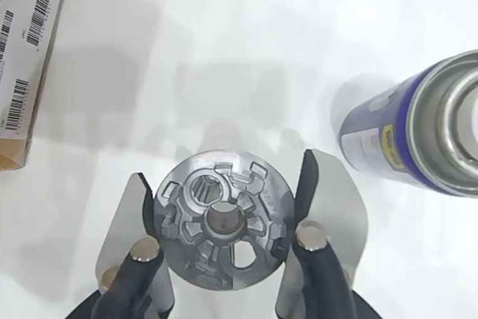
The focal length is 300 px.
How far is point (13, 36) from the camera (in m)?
0.172
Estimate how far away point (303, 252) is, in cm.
8.4
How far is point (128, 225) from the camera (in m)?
0.101
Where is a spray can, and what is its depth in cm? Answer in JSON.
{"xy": [472, 125], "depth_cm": 7.4}
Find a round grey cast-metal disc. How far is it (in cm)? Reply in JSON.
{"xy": [222, 207], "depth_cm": 10.6}
